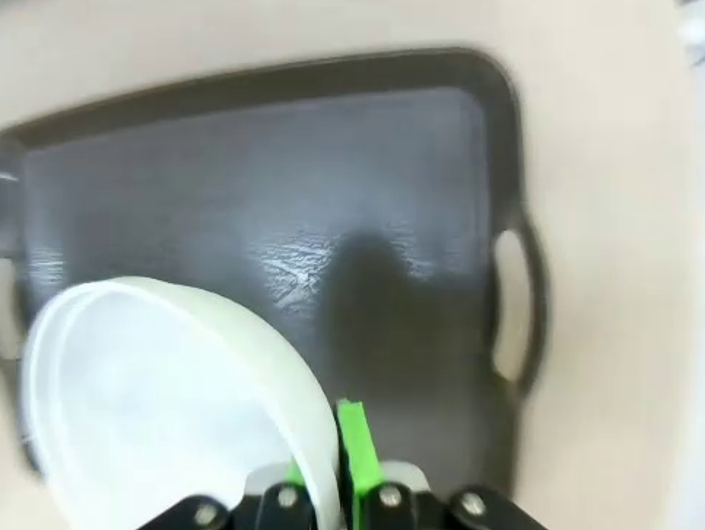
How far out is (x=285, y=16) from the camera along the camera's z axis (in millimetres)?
312

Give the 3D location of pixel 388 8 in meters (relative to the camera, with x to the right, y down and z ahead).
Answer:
(0.024, -0.157, 0.299)

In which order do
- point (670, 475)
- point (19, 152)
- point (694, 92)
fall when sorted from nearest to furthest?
point (694, 92), point (670, 475), point (19, 152)

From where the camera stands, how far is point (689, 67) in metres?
0.262

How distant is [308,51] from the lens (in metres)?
0.312

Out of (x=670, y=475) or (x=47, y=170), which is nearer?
(x=670, y=475)

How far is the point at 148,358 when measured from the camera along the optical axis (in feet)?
0.595

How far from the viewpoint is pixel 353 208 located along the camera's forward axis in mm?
313

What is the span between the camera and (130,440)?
0.190 metres

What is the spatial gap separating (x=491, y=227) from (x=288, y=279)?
0.126 metres

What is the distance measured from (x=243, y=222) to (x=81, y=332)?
0.166 meters

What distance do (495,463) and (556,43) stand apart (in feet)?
0.848

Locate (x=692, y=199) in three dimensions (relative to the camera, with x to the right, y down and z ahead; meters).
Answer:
(0.205, -0.042, 0.272)

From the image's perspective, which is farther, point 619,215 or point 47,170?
point 47,170

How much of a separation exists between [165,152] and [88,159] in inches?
2.71

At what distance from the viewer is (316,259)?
32.0cm

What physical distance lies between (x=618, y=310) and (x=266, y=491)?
252mm

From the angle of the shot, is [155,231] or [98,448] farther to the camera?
[155,231]

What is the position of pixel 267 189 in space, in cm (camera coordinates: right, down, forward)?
(-5.2, -4.7, 32.3)

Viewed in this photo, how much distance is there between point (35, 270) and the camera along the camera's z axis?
0.369 meters

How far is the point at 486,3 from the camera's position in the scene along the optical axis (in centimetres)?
28.7

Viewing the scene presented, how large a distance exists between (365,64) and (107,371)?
20.9 centimetres

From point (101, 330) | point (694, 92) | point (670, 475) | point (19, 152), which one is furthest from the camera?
point (19, 152)
